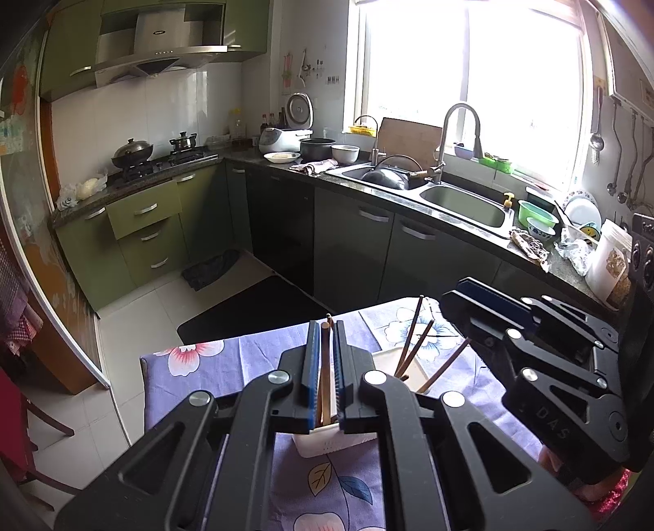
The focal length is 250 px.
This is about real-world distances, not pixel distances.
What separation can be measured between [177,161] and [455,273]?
5.808 feet

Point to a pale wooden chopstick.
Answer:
(325, 367)

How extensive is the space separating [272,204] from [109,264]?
1163 mm

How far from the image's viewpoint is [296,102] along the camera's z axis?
1.40 metres

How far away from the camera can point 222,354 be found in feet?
1.35

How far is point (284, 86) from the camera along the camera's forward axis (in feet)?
5.18

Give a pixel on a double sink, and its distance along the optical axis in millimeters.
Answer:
(462,200), 1017 millimeters

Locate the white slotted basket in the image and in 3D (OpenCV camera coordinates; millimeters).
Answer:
(327, 445), at (3, 204, 237)

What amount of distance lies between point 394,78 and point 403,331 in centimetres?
150.8

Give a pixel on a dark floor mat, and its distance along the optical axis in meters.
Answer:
(254, 310), 1.466 meters

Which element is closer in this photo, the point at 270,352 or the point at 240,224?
the point at 270,352

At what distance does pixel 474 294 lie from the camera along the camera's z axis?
0.455ft

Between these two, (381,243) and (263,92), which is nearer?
(381,243)

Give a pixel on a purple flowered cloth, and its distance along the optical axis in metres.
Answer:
(254, 351), 0.423 metres

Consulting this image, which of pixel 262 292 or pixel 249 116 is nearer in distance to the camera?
pixel 262 292

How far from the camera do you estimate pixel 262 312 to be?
145.2cm

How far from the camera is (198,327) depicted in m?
1.33

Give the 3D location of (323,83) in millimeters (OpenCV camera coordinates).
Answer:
(-10, -1252, 1374)

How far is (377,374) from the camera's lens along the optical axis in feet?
0.27

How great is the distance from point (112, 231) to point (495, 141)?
2252 mm

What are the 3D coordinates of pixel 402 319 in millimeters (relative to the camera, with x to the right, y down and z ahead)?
(162, 107, 499)

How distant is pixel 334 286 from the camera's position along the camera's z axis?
4.229 feet
